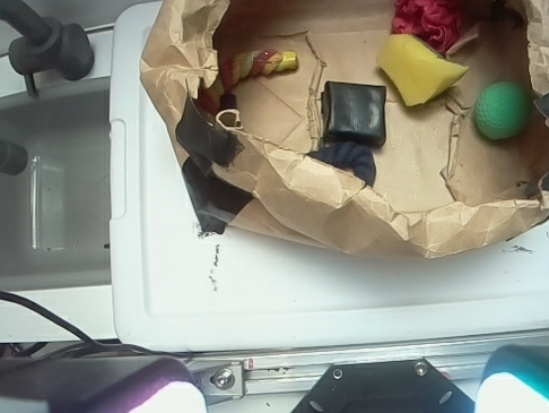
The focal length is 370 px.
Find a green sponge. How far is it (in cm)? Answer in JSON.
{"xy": [503, 110], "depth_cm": 26.8}
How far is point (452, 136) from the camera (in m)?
0.297
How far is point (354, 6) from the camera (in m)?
0.297
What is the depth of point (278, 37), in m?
0.309
